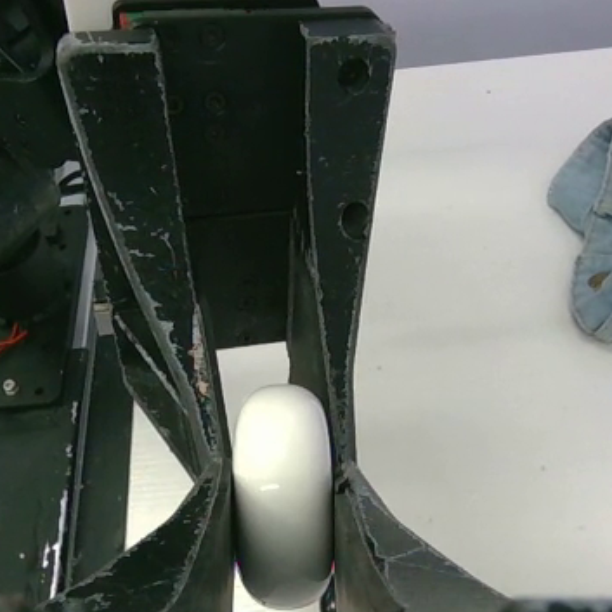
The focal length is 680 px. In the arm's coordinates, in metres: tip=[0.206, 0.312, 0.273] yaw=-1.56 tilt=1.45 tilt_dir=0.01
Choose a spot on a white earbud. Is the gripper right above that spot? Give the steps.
White earbud: pixel (283, 442)
Where the gripper would land: (287, 477)
Offset right in the image ≈ 0.000 m
Offset up in the image ≈ -0.001 m
Image right, in the arm's axes = (cos(yaw), sin(yaw)) = (cos(-1.56), sin(-1.56)) = (0.011, -1.000)
Image up, in the arm's axes = (-sin(yaw), cos(yaw)) = (1.000, 0.011)
Move = offset right × image right + offset up × image up = 0.000 × (0.011, -1.000) + (-0.001) × (1.000, 0.011) = (-0.001, 0.000) m
Target = tip + move = (0.206, 0.312) + (-0.001, 0.000) = (0.205, 0.312) m
Distance to move = √((-0.001)² + 0.000²) = 0.001 m
Lined up (within 0.02 m)? 0.001 < 0.02, so yes
